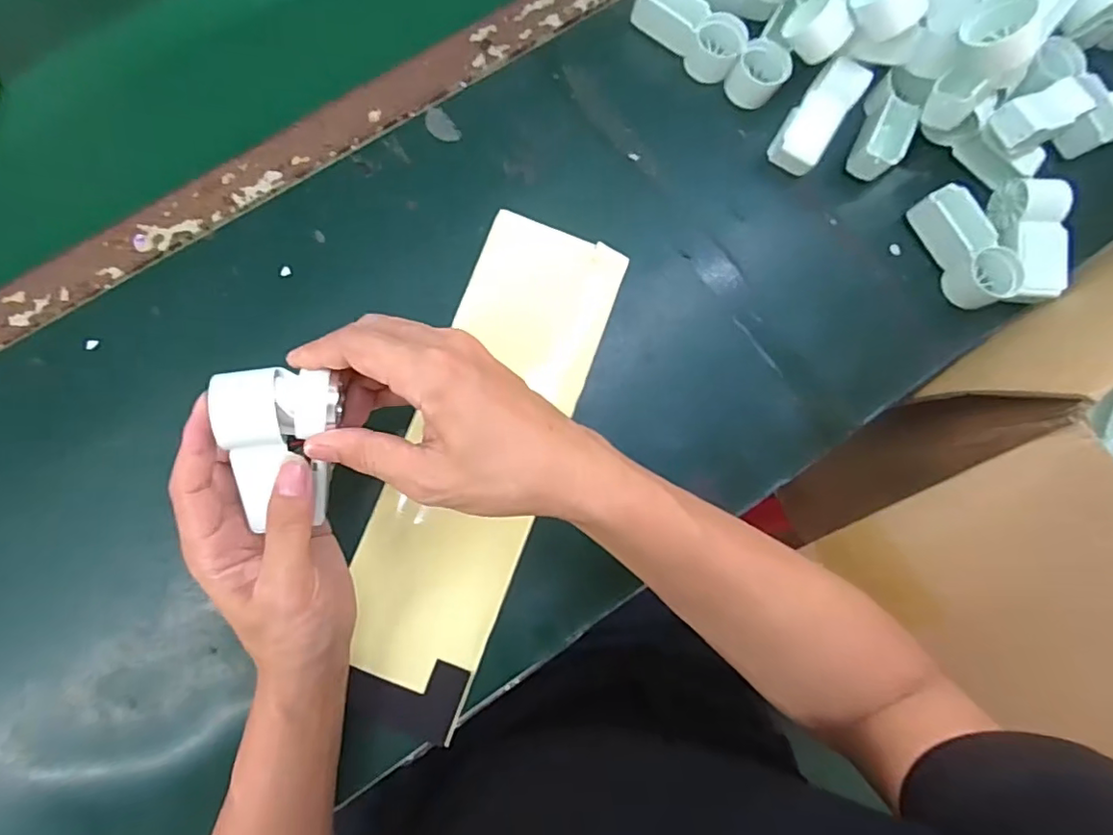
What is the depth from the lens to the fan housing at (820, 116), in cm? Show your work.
Opposite edges: (854, 60), (783, 169)
Actual span across the view ≈ 10.2 cm
Span in the image = √((854 - 783)² + (169 - 60)²) = 130 px
Focal length ≈ 590 px
Distance from the camera = focal length × actual span / span in the image = 590 × 10.2 / 130 = 46.3 cm
